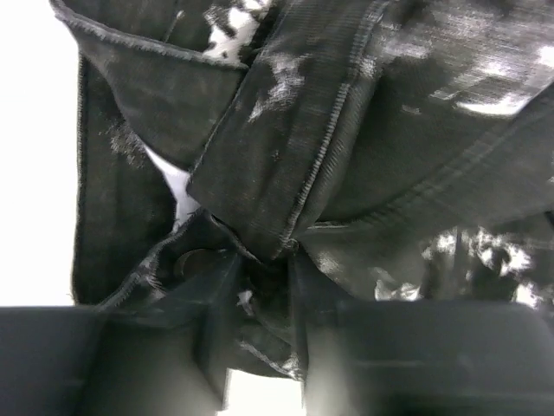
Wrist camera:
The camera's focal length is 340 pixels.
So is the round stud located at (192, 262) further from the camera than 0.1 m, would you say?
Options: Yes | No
Yes
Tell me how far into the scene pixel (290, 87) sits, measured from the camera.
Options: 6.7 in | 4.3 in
4.3 in
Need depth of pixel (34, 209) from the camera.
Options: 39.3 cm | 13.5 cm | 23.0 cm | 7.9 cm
13.5 cm
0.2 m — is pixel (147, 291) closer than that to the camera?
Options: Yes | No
Yes
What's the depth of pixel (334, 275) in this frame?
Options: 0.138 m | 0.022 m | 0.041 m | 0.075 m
0.138 m
